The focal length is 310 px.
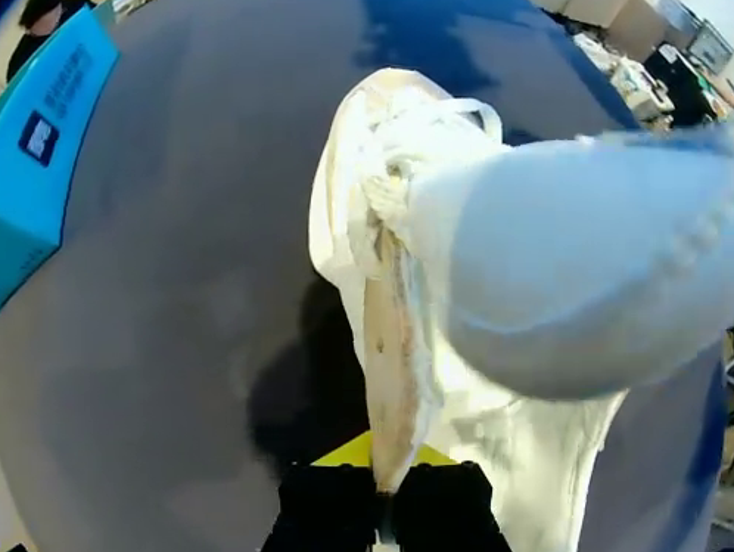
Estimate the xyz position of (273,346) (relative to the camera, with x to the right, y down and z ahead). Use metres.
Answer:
(-0.055, 0.040, 0.174)

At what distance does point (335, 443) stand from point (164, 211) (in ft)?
0.667

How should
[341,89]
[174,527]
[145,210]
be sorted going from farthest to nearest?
[341,89] → [145,210] → [174,527]

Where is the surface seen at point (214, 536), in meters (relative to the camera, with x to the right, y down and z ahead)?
(-0.111, 0.173, 0.139)

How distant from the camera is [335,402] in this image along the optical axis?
0.166 metres

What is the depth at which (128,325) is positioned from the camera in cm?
17.7

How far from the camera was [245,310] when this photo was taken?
179 millimetres

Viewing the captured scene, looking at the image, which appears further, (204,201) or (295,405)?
(204,201)

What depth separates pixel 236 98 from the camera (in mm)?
225

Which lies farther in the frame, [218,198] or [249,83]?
[249,83]

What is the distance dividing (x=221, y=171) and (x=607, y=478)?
0.372m

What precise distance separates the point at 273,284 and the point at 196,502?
0.527 ft

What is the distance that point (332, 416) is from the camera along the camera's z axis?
164 millimetres

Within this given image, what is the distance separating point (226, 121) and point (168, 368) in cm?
19.3

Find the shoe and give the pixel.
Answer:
[378,173]

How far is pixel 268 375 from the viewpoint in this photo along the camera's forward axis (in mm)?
169

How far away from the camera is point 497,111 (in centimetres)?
21.9

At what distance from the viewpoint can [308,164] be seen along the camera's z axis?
0.204 meters
